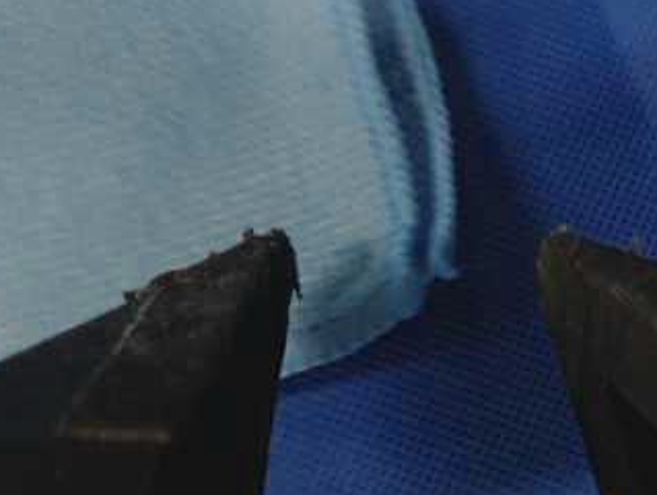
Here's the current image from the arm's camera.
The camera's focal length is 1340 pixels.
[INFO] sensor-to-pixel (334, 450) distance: 17cm
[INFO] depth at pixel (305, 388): 17cm
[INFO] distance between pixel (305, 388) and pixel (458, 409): 2cm
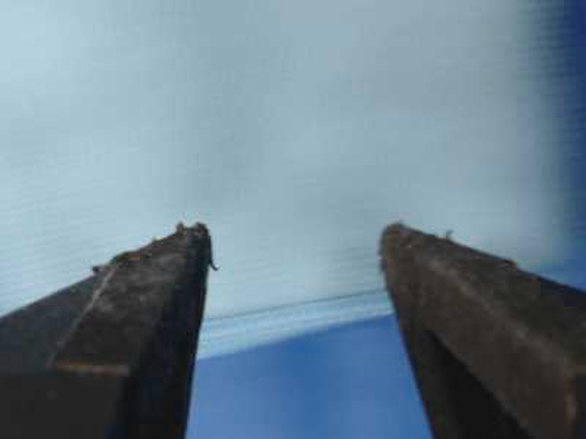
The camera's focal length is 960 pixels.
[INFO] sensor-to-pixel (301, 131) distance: 19cm
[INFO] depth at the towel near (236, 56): 20cm
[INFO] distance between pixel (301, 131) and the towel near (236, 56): 2cm
